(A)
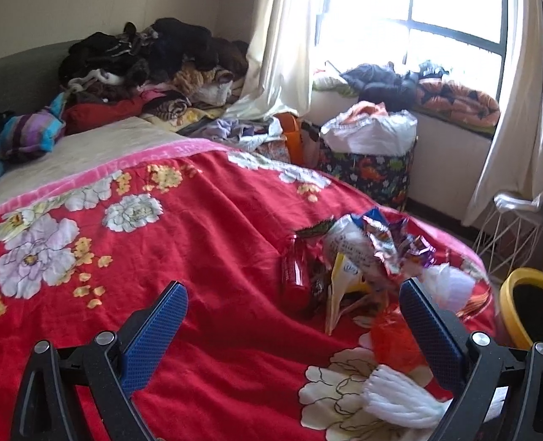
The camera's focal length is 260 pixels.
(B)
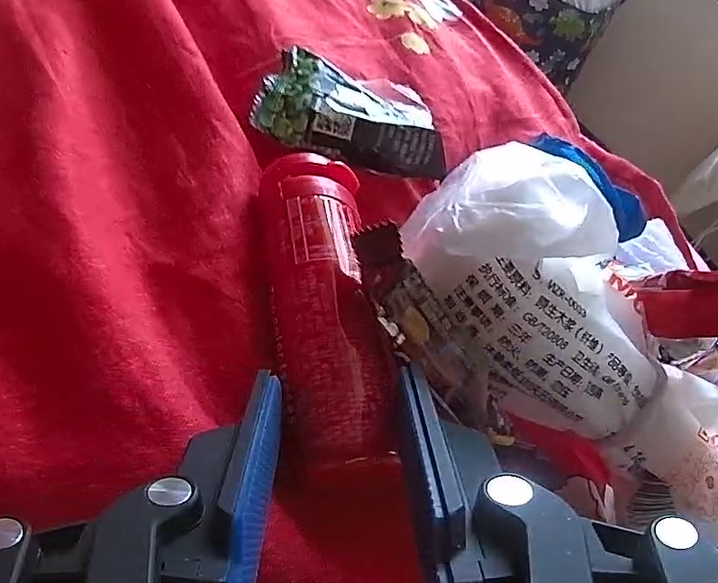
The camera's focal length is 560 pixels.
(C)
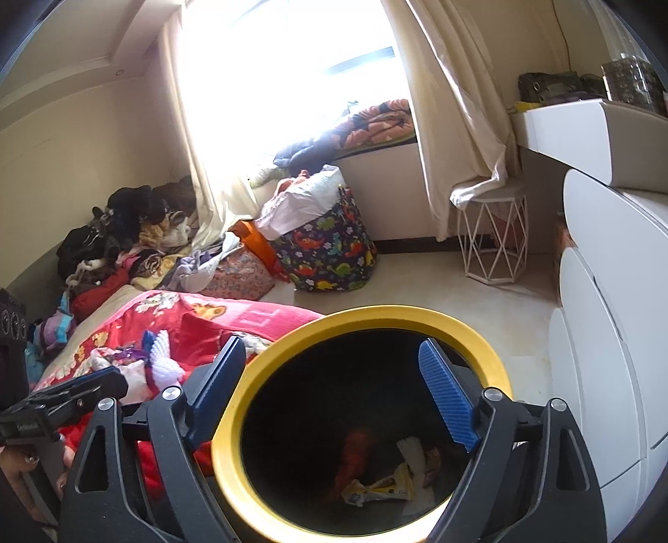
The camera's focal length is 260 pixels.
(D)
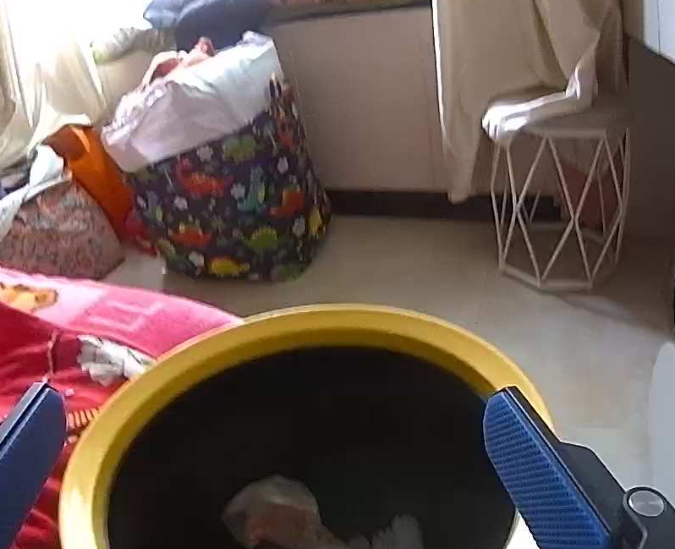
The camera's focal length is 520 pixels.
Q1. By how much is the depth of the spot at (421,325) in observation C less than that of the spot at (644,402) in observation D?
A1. 590 millimetres

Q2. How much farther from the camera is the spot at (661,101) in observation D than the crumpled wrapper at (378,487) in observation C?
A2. 780 millimetres

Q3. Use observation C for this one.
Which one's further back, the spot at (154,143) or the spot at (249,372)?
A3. the spot at (154,143)

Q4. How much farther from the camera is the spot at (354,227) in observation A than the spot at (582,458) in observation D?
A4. 175 millimetres

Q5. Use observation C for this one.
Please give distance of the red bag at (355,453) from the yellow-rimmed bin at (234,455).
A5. 214 millimetres

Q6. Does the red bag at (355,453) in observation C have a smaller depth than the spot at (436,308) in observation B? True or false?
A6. false

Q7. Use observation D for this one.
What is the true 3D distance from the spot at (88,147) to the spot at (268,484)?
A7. 1557 millimetres

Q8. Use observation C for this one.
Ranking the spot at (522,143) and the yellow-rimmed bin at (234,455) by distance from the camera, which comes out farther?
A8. the spot at (522,143)

